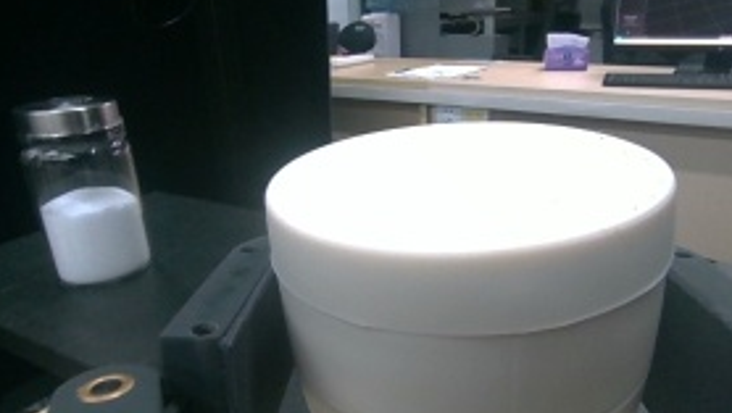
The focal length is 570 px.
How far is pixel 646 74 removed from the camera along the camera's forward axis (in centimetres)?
152.6

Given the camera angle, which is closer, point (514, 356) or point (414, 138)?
point (514, 356)

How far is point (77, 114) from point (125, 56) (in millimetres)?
1159

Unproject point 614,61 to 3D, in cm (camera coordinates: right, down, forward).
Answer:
(85.6, -49.7, 193.0)

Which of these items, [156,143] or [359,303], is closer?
[359,303]

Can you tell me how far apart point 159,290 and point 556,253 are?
306mm

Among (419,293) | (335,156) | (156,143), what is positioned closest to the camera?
(419,293)

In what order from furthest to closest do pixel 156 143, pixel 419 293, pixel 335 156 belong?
1. pixel 156 143
2. pixel 335 156
3. pixel 419 293

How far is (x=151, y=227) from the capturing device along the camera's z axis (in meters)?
0.429

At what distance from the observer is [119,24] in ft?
4.366

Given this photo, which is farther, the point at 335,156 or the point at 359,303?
the point at 335,156

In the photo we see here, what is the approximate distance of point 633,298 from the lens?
67mm

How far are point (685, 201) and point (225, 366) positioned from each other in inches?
58.00

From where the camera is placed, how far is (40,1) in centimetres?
119.3

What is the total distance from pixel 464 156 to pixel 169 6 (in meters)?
1.436

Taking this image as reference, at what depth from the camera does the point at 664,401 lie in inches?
3.28

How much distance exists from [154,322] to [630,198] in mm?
274

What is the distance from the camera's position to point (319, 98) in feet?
5.234

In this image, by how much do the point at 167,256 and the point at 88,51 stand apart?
1090 mm

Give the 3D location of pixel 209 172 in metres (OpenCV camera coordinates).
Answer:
(-0.405, -0.088, 1.531)

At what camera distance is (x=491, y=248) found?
6.0cm

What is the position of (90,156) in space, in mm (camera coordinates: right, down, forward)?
(-144, -26, 313)

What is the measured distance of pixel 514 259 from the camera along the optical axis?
0.197 feet
